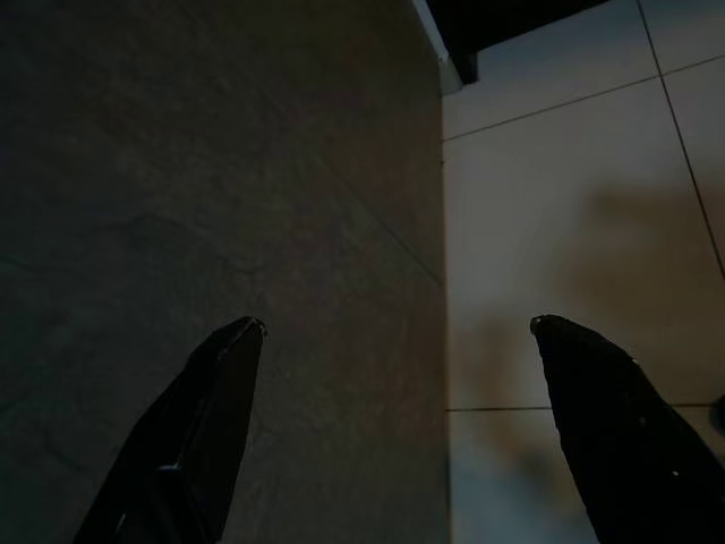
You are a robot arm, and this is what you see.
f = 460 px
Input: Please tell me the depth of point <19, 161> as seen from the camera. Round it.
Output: The depth of point <19, 161> is 19 cm.
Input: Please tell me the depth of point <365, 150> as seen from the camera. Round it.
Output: The depth of point <365, 150> is 52 cm.
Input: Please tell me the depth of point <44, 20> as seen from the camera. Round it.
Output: The depth of point <44, 20> is 21 cm.
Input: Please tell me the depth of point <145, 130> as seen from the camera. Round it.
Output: The depth of point <145, 130> is 25 cm.
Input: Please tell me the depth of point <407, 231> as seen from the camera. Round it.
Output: The depth of point <407, 231> is 63 cm.
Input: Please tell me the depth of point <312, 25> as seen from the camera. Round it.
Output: The depth of point <312, 25> is 44 cm.
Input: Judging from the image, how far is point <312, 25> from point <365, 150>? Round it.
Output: The straight-line distance between point <312, 25> and point <365, 150> is 14 cm.
